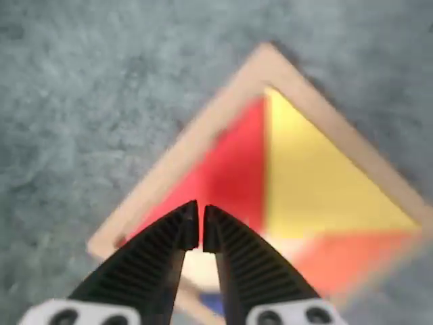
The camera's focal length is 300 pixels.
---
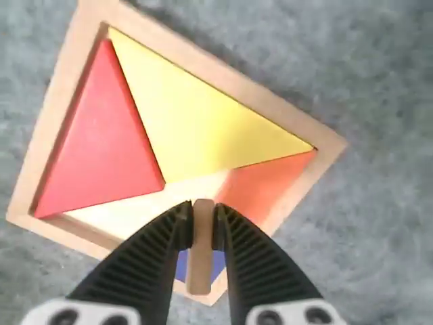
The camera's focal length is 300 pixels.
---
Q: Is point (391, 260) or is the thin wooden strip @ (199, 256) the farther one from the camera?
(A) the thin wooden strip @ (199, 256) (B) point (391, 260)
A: (B)
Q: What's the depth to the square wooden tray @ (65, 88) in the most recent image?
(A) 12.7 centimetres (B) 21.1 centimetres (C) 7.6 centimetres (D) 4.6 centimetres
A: (A)
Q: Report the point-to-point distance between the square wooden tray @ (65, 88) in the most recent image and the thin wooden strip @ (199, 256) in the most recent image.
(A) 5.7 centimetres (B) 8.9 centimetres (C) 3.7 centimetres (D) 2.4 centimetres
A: (B)
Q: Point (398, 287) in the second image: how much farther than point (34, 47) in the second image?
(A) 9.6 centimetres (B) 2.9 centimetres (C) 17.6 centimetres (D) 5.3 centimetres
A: (D)
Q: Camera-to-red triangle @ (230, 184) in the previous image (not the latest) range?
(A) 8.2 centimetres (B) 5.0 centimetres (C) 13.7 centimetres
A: (C)
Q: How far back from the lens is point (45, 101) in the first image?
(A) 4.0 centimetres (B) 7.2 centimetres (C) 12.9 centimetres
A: (C)
